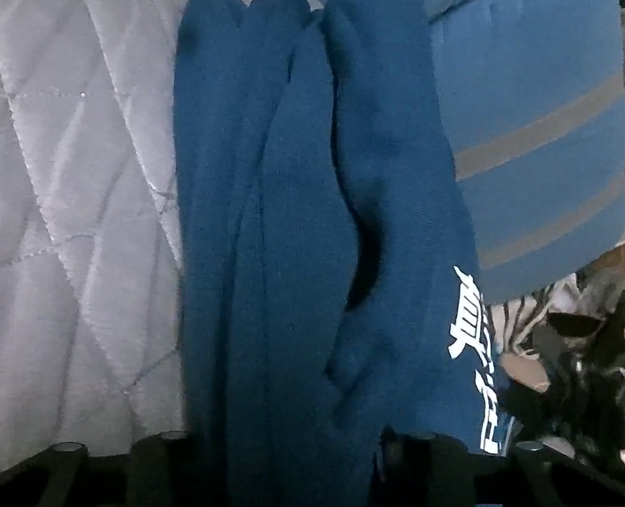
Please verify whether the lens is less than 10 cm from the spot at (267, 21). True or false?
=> false
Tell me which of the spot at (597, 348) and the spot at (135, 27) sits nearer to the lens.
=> the spot at (135, 27)
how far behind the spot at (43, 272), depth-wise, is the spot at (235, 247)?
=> about 4.4 cm
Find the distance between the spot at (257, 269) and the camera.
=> about 13.5 cm
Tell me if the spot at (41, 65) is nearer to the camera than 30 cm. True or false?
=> true
